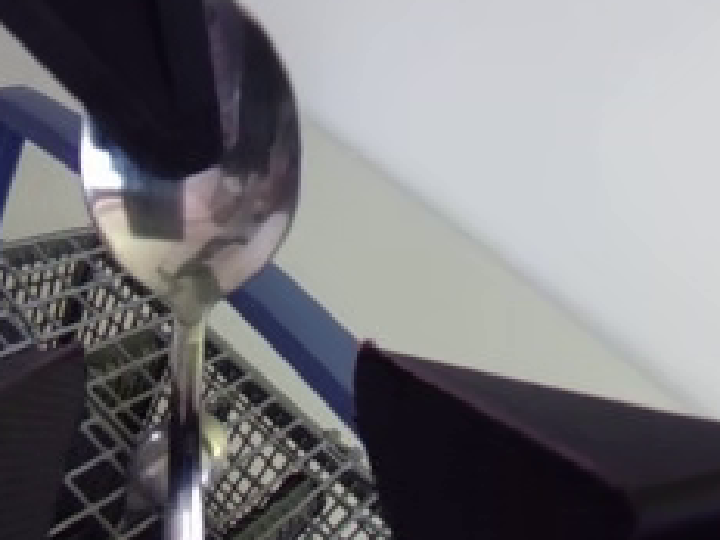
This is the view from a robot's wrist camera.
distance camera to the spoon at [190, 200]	10.0cm
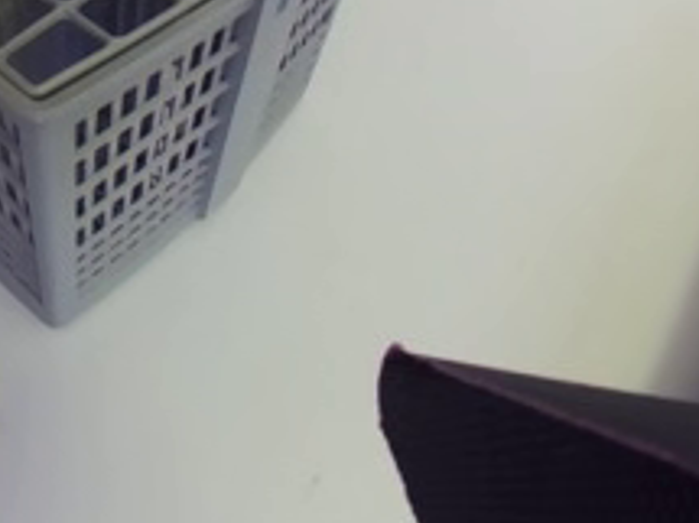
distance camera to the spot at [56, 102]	12.4cm
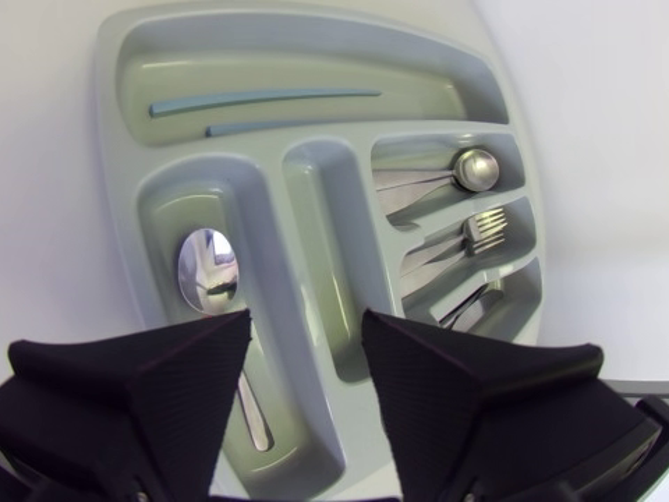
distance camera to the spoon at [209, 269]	14.2cm
